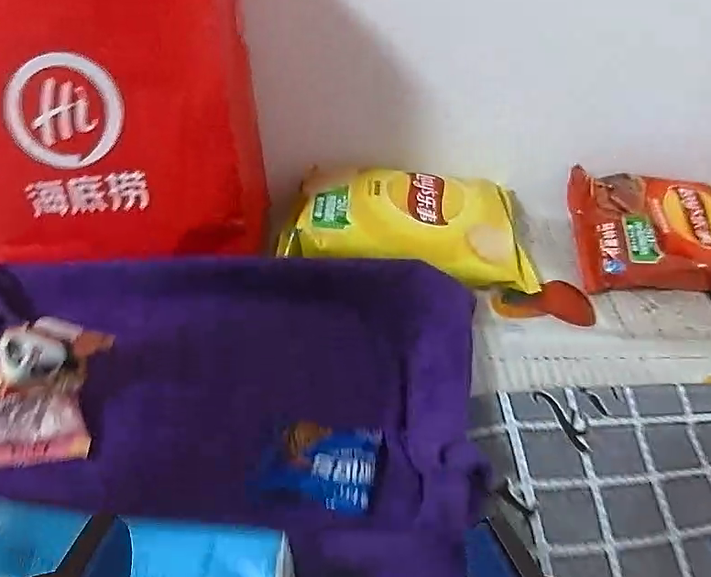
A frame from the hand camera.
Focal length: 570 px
From the viewpoint of this photo, the grey grid-patterned cloth located at (702, 486) is 27.5 cm away.
From the viewpoint of this photo, the spot at (151, 393) is 32.6 cm away.
From the viewpoint of this photo, the spot at (650, 346) is 37.6 cm away.
From the viewpoint of this photo, the spot at (354, 310) is 37.7 cm away.
From the viewpoint of this photo, the spot at (130, 312) is 38.1 cm away.
From the viewpoint of this photo, the spot at (640, 206) is 43.7 cm away.
